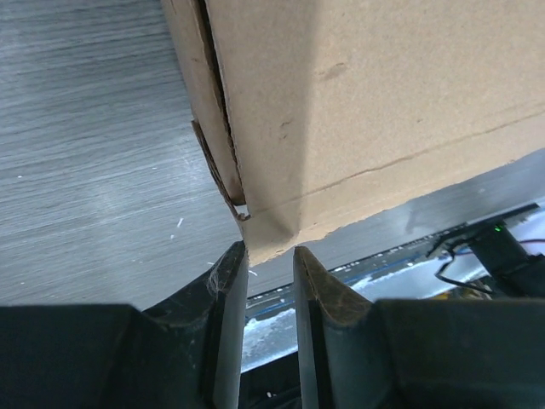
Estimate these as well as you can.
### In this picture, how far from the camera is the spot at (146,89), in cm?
About 13.6 cm from the camera.

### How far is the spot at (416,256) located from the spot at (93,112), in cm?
Around 50.8 cm.

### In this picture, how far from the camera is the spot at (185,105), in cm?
The depth is 14.8 cm.

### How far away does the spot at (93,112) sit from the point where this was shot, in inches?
I'd say 5.3 in.

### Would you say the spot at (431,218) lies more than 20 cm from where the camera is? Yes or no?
yes

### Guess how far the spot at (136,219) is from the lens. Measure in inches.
The camera is 8.0 in from the spot at (136,219).

